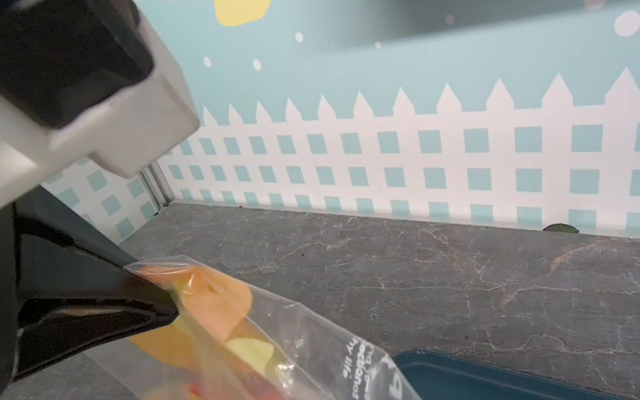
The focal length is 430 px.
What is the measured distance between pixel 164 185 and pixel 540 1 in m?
0.75

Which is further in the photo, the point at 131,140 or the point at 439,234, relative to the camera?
the point at 439,234

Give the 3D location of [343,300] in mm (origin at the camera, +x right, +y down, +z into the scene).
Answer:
(30, 111, 492)

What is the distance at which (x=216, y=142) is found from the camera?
0.78m

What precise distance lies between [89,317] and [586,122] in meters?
0.50

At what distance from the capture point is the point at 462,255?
49.7 centimetres

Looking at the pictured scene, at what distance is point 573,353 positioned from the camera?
1.131 ft

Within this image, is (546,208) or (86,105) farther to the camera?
(546,208)

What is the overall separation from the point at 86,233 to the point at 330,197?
0.55 metres

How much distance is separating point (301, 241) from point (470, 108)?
286mm

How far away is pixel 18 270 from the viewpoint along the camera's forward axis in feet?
0.45

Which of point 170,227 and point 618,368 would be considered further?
point 170,227

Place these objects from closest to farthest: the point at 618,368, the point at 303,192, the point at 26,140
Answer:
the point at 26,140
the point at 618,368
the point at 303,192

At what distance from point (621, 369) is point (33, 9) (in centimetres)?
41.4

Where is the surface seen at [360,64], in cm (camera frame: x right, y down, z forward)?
(5.6, -16.3, 56.7)

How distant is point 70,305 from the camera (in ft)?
0.51

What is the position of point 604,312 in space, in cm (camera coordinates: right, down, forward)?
(26.7, 9.9, 37.0)

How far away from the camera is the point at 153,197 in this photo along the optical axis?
933 millimetres

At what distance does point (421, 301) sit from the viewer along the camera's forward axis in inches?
17.80

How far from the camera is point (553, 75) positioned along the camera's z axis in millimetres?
455

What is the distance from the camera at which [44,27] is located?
0.315ft

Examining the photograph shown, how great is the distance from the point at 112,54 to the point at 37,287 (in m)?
0.08

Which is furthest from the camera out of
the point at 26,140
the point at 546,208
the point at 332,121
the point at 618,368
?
the point at 332,121
